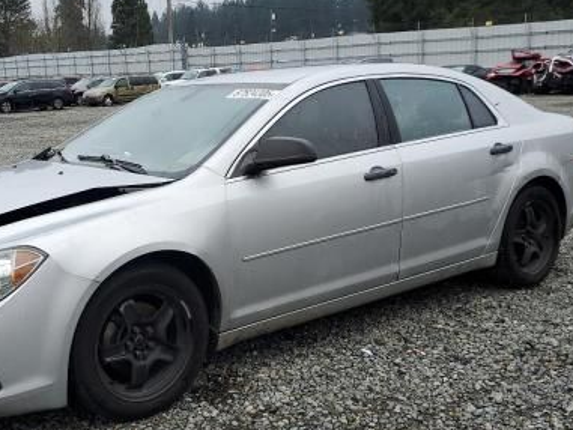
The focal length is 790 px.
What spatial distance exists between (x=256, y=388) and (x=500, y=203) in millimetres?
2110

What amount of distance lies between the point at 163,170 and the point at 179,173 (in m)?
0.12

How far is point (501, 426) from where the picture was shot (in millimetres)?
3460

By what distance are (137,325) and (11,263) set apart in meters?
0.64

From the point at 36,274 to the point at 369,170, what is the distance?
1.94m

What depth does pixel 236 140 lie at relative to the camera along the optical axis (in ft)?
12.8

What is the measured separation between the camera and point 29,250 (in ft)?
10.1

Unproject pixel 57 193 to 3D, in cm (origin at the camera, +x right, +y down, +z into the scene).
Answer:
(-103, -10, 349)

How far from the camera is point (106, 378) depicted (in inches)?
131

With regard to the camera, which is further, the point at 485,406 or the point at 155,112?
the point at 155,112

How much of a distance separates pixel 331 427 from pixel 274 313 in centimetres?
71

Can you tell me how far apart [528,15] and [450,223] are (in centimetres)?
6199

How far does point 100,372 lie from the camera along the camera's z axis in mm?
3279

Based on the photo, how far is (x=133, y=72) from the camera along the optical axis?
5313cm

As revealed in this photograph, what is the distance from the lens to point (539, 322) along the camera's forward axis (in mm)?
4793

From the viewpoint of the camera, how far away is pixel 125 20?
78812 mm

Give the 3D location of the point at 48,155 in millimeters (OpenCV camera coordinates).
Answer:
(-1385, -349, 4534)

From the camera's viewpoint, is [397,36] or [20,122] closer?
[20,122]

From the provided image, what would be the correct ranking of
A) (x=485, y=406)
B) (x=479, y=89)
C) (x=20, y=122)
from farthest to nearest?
1. (x=20, y=122)
2. (x=479, y=89)
3. (x=485, y=406)

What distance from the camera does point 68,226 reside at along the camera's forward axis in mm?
3234

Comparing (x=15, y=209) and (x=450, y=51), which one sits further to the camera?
(x=450, y=51)

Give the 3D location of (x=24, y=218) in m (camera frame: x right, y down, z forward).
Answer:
(-1.12, 0.01, 3.30)

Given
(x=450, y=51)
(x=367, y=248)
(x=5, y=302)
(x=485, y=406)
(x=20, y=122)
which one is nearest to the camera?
(x=5, y=302)
